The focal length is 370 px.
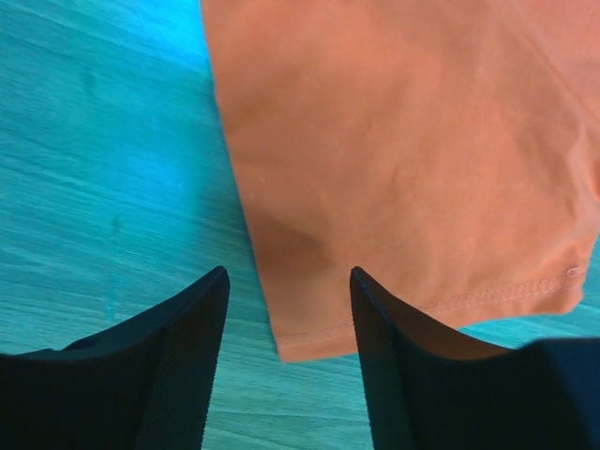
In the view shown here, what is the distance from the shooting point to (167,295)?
170 millimetres

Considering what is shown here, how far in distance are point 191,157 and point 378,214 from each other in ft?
0.28

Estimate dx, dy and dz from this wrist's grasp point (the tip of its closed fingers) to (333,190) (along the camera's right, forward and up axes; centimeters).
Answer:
(2.0, 1.0, 3.5)

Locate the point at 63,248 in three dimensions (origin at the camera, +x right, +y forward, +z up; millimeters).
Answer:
(-103, 157, -8)

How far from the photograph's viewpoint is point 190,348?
0.10m

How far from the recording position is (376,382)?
93 millimetres

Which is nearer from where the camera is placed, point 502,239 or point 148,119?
point 148,119

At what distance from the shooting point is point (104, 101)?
138 mm

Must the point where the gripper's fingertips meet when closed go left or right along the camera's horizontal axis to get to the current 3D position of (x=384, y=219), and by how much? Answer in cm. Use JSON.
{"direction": "right", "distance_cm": 4.4}

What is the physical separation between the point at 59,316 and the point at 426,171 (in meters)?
0.18

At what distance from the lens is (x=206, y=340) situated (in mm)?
112

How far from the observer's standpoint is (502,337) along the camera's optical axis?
0.20 metres

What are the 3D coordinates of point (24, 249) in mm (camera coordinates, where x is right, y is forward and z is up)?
(-119, 155, -9)

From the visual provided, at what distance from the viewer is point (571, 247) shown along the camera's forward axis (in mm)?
182

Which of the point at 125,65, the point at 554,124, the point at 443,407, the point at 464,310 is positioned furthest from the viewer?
the point at 464,310

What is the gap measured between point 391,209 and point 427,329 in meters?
0.09

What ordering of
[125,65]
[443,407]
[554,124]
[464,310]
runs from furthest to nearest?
[464,310] > [554,124] > [125,65] > [443,407]

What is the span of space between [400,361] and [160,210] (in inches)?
4.75

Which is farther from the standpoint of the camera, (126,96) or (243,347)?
(243,347)

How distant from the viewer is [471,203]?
16.8cm

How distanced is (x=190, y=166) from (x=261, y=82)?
0.04 metres

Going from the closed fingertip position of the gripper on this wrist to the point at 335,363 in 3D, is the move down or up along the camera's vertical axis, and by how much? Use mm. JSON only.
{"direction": "down", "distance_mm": 52}

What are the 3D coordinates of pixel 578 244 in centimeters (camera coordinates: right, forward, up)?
(13.9, 18.2, -0.7)

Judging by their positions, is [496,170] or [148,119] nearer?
[148,119]

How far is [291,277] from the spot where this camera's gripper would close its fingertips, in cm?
2.4

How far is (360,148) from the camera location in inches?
6.05

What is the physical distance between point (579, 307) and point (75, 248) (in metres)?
0.26
